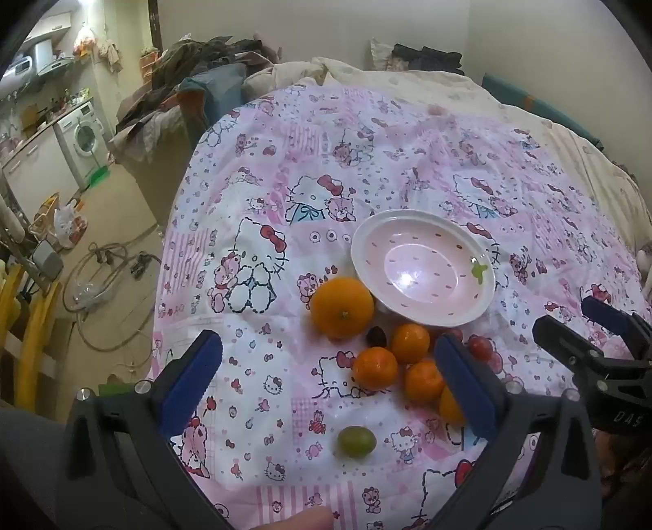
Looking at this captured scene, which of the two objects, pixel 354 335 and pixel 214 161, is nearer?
pixel 354 335

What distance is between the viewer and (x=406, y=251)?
34.5 centimetres

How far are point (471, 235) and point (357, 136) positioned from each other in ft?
1.10

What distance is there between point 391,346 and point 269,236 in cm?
20.2

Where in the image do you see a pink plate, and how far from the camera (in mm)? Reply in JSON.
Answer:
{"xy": [424, 267], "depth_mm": 326}

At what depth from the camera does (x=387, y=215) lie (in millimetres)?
361

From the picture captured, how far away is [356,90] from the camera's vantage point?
0.69 meters

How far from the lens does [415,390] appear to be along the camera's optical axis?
0.671 feet

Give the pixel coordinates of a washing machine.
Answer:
[83,137]

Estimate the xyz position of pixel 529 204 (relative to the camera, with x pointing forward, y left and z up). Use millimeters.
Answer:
(387, -420, 119)

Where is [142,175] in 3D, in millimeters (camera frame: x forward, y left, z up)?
(657, 639, 298)

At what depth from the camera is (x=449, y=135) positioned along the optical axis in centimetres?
53.8

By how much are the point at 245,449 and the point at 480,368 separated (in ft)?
0.65

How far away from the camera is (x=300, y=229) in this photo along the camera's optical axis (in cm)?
34.4

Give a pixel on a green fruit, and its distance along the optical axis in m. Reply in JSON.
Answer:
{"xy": [356, 441], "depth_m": 0.167}

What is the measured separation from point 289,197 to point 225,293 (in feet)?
0.64

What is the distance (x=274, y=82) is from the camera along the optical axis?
2.318 ft

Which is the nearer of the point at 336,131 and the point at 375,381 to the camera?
the point at 375,381

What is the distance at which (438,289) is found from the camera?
0.991 feet
